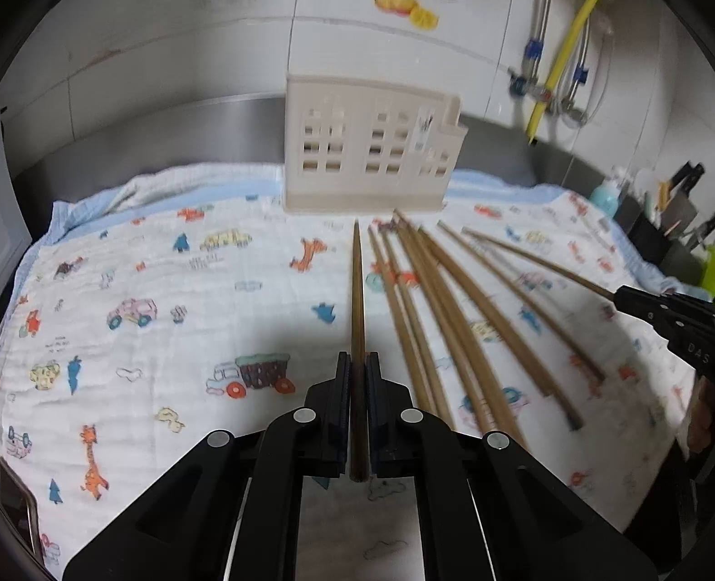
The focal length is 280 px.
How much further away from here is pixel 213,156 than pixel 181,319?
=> 122 millimetres
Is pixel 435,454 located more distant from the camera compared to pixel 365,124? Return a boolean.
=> false
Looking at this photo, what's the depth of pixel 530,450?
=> 134 millimetres
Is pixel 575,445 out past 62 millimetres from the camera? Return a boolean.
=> true
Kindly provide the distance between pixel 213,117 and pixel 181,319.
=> 249 millimetres
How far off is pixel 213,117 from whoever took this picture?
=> 257 millimetres
